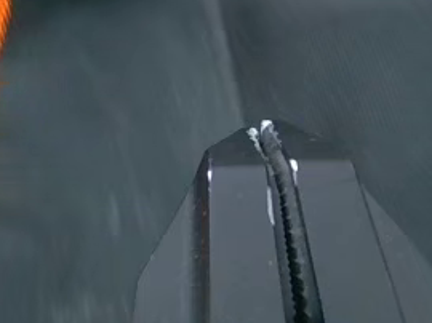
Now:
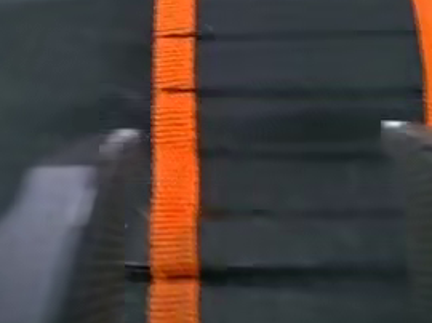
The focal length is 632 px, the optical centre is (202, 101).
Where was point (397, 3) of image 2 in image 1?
out of view
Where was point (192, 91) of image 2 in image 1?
out of view
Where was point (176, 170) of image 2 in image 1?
out of view
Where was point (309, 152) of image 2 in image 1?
out of view
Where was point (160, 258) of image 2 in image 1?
out of view
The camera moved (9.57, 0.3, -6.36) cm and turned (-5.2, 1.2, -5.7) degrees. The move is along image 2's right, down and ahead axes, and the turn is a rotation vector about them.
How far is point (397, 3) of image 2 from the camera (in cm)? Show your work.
In image 1: out of view, so can't triangulate
Estimated depth ≈ 17.3 cm
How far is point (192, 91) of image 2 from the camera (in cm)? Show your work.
In image 1: out of view, so can't triangulate
Estimated depth ≈ 16.2 cm
